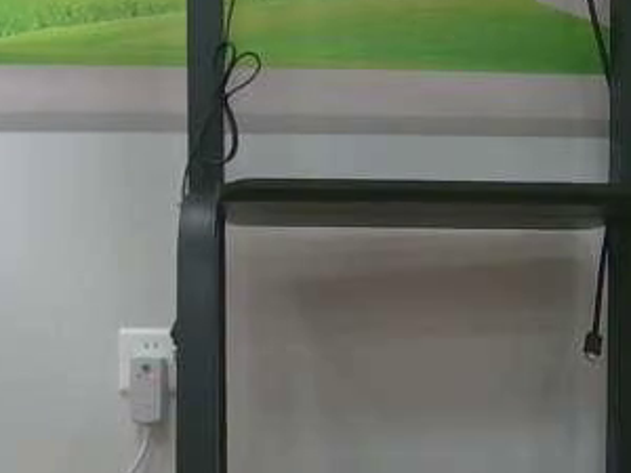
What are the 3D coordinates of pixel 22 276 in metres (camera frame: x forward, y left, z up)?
(1.095, 0.377, -0.055)

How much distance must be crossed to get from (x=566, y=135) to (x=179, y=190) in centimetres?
52.0

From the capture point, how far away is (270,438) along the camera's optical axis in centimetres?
108.6

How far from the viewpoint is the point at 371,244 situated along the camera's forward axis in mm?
1103

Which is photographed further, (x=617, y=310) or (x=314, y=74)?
(x=314, y=74)

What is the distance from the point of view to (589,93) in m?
1.120

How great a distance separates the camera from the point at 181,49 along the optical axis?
1.113m

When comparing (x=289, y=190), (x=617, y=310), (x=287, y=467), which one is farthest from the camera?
(x=287, y=467)

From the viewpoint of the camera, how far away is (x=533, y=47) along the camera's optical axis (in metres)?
1.123

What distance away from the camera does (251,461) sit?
1083 millimetres

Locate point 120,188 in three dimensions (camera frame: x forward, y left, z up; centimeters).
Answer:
(110.5, 25.0, 5.9)

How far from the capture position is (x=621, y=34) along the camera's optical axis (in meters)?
1.029

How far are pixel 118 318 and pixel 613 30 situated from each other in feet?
2.389

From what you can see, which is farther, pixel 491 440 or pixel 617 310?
pixel 491 440

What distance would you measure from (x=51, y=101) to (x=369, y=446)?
1.998 ft

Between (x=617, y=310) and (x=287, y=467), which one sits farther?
(x=287, y=467)

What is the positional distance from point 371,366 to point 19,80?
0.582 meters

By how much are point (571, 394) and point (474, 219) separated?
1.041 feet

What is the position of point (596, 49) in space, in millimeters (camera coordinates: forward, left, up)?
(1125, -379, 250)

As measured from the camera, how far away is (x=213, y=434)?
2.613 feet

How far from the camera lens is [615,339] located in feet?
3.265

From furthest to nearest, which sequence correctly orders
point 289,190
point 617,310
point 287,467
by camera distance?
1. point 287,467
2. point 617,310
3. point 289,190

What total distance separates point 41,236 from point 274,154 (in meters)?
0.319
